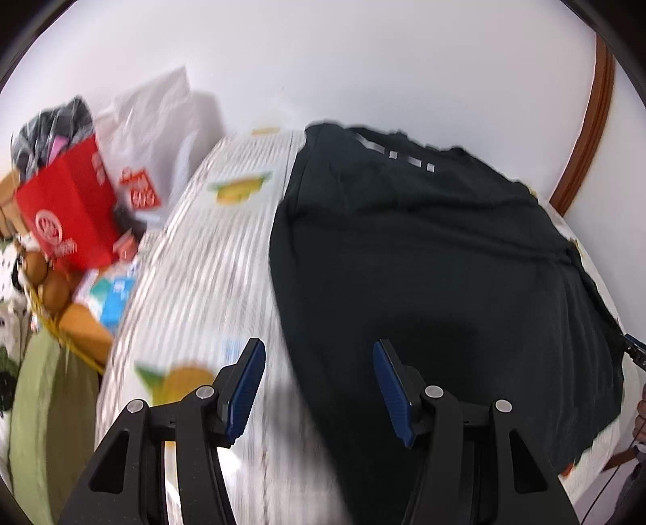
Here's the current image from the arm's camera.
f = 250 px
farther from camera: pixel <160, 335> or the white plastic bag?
The white plastic bag

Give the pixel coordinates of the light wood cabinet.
Light wood cabinet not visible

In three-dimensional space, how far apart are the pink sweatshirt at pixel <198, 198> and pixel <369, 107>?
Not in the image

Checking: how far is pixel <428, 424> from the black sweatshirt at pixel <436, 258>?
About 19.5 centimetres

